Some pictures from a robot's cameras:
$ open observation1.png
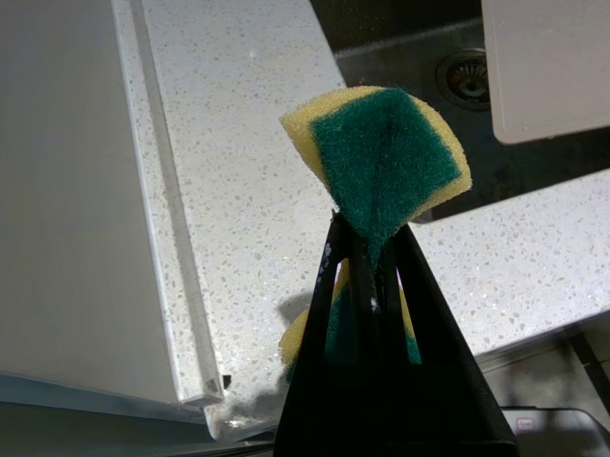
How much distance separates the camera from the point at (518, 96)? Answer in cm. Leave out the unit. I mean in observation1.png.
23.9

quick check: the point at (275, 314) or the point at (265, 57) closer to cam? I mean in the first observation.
point at (275, 314)

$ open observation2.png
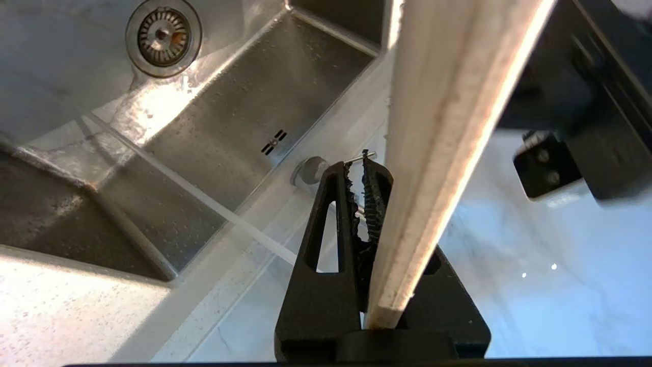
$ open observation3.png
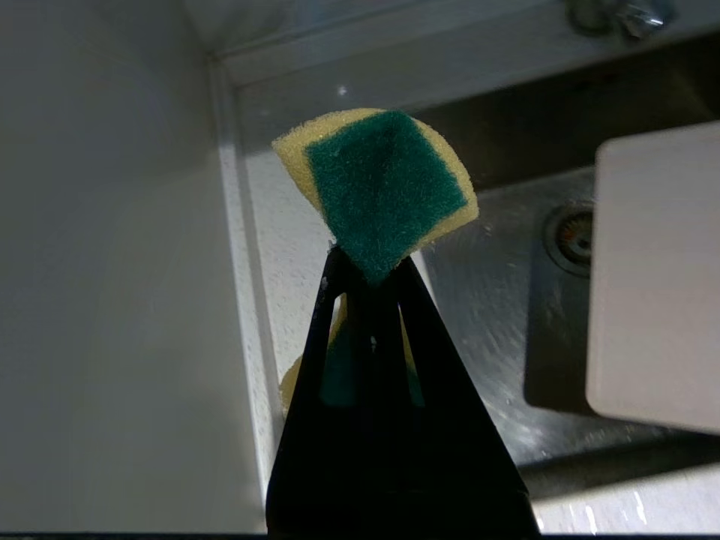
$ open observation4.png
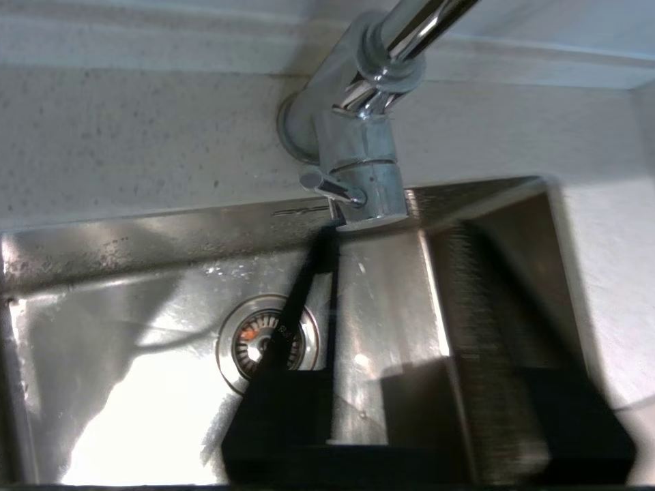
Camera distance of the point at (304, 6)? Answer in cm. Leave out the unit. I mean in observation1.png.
40.4

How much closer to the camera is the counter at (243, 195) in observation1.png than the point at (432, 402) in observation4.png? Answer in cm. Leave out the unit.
23.7

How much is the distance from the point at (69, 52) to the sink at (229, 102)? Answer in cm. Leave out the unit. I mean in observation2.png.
21.7

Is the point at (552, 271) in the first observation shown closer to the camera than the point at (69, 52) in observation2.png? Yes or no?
yes

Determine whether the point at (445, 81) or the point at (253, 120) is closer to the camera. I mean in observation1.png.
point at (253, 120)

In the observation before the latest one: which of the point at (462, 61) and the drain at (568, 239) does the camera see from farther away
drain at (568, 239)

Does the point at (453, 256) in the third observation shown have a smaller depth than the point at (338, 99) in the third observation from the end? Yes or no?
no

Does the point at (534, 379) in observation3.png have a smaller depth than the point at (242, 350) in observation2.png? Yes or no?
no

